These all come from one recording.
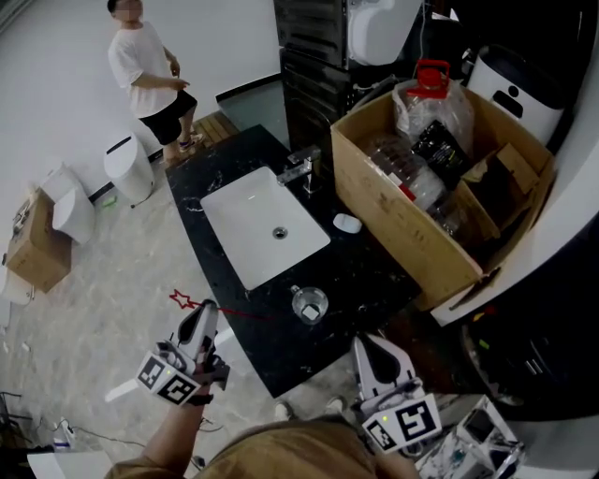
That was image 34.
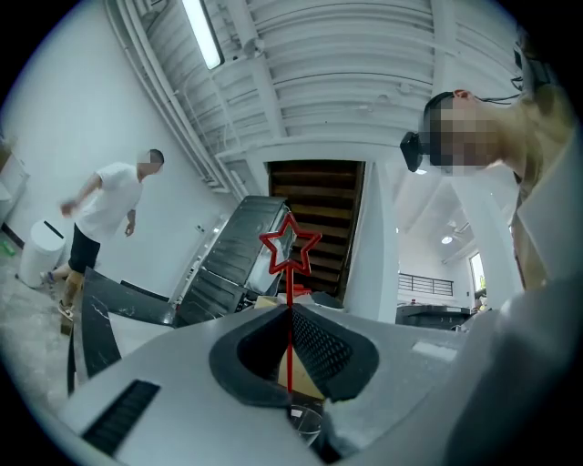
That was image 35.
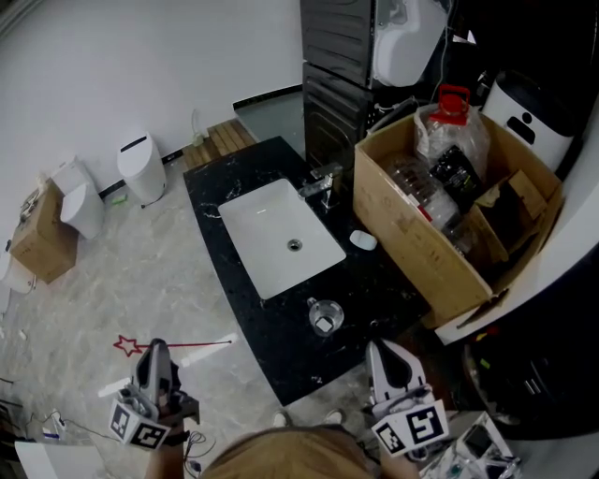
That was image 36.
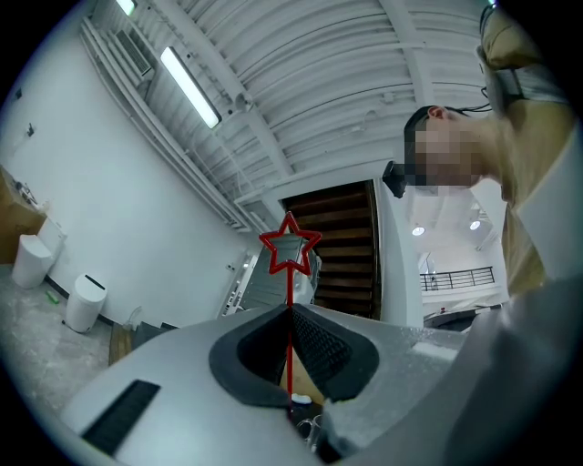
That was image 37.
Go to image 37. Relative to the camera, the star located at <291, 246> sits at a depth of 4 ft.
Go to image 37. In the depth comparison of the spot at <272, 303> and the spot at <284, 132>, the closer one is the spot at <272, 303>.
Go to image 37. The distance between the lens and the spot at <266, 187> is 6 ft.
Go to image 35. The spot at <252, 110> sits 4 ft from the camera.
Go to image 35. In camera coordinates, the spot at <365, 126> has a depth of 4 ft.
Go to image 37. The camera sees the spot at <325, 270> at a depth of 7 ft.
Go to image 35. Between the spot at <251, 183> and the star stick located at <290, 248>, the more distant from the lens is the spot at <251, 183>.
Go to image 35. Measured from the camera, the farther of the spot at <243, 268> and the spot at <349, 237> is the spot at <349, 237>.
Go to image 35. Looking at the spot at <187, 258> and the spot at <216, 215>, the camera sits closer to the spot at <187, 258>.
